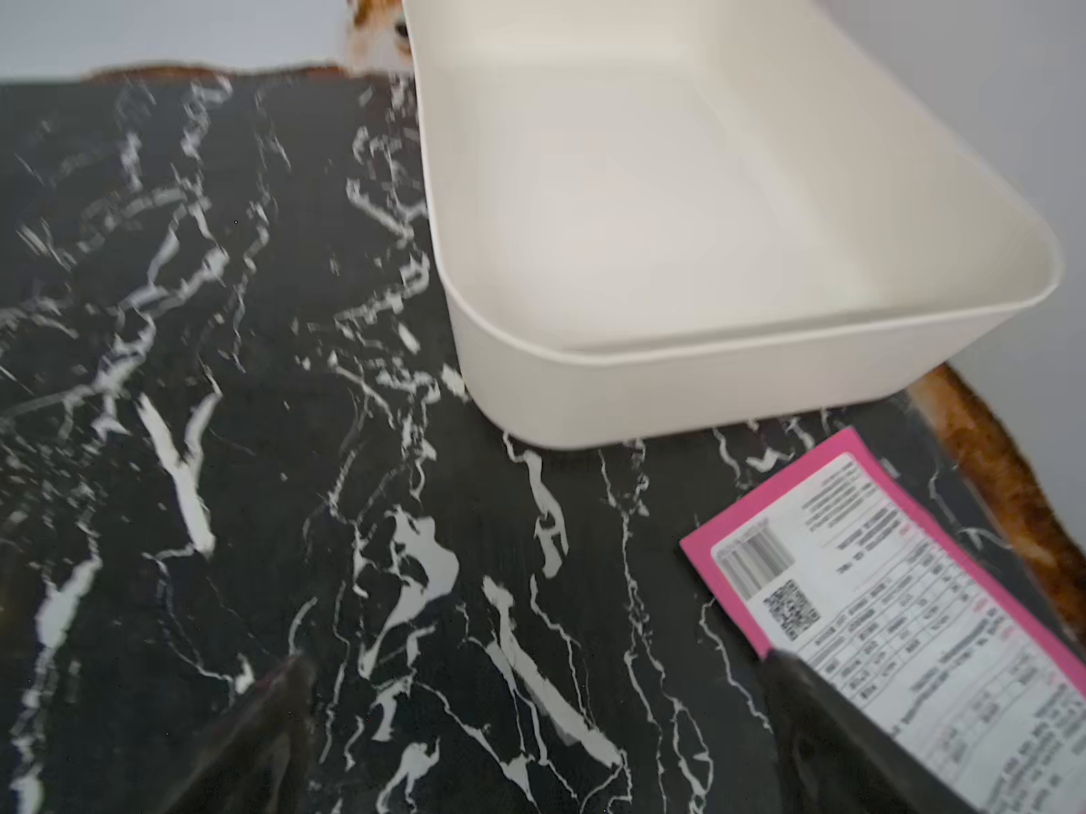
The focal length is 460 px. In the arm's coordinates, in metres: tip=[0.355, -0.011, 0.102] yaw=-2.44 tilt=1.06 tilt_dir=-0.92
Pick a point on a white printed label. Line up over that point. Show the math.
White printed label: pixel (937, 604)
Spot straight below the gripper: (527, 706)
Error right in the image ≈ 0.169 m
Error up in the image ≈ 0.035 m
Image right, in the arm's axes = (cos(yaw), sin(yaw)) = (cos(-2.44), sin(-2.44)) = (-0.764, -0.645)
Image up, in the arm's axes = (-sin(yaw), cos(yaw)) = (0.645, -0.764)
Move = error right · image right + error up · image up = 0.169 · (-0.764, -0.645) + 0.035 · (0.645, -0.764) = (-0.107, -0.136) m
New position = tip + move = (0.355, -0.011) + (-0.107, -0.136) = (0.248, -0.147) m
Length of the move = √((-0.107)² + (-0.136)²) = 0.173 m
Lined up to begin with (within 0.02 m)? 0.173 ≥ 0.02, so no
